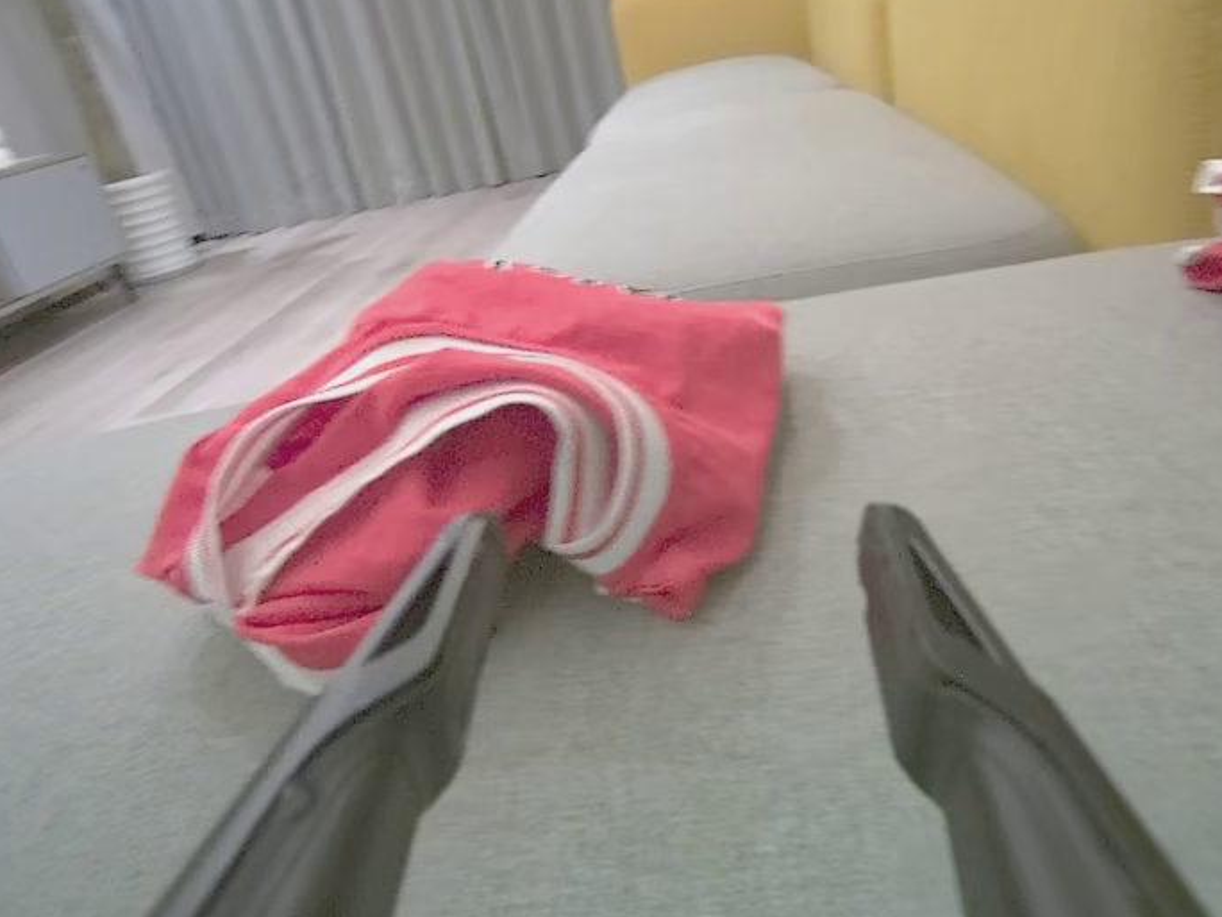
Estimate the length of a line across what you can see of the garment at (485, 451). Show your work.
True size ≈ 19.9 cm
Edge pixels: (167, 497), (776, 410)
Apparent size = sqrt((776 - 167)^2 + (497 - 410)^2) = 615 px
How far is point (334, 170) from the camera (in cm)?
383.1
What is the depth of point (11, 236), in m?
2.483
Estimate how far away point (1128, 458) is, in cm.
29.3
